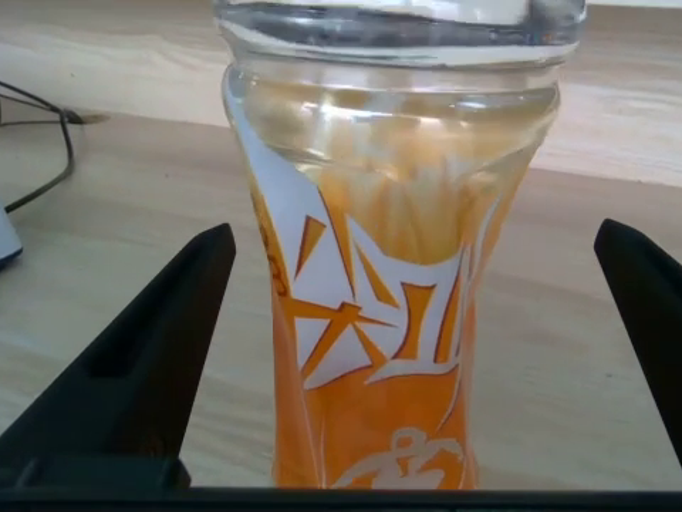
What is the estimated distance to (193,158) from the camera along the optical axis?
1.622 feet

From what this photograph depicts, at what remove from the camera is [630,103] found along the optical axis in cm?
38.4

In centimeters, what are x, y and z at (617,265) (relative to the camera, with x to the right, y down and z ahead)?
(6.6, 0.2, 10.5)

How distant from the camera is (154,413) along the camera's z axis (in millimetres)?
79

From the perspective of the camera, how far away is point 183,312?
90 millimetres

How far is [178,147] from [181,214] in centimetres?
17.3

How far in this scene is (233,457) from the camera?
7.61 inches

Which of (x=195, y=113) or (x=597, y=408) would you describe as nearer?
(x=597, y=408)

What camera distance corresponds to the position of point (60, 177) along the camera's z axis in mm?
452

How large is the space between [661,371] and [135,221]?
0.366m

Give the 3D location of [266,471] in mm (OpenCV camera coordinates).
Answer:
(-29, 85, 188)

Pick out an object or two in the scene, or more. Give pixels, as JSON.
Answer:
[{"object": "bottle", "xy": [387, 270]}]

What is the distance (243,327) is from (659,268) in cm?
21.1

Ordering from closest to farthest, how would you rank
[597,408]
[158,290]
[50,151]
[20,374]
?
[158,290] → [597,408] → [20,374] → [50,151]

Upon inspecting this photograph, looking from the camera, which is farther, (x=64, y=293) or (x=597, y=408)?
(x=64, y=293)

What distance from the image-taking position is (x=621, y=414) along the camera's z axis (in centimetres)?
19.8

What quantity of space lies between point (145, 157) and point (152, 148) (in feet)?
0.084

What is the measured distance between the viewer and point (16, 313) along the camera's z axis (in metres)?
0.279
